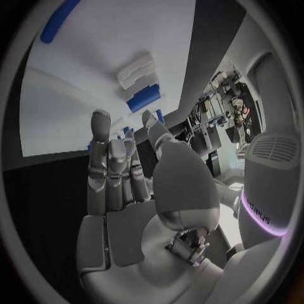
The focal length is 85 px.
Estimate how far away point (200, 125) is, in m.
1.162
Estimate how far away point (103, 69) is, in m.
0.083
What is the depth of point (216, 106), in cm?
230.2
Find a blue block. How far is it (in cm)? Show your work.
Pixel: (144, 102)
Edge pixels: (128, 106), (159, 89)
Size in pixels = sqrt((159 - 128)^2 + (106 - 89)^2) = 35 px
Actual size ≈ 6.0 cm
Distance from the camera = focal length * actual size / size in pixels = 85 * 6.0 / 35 = 14.6 cm
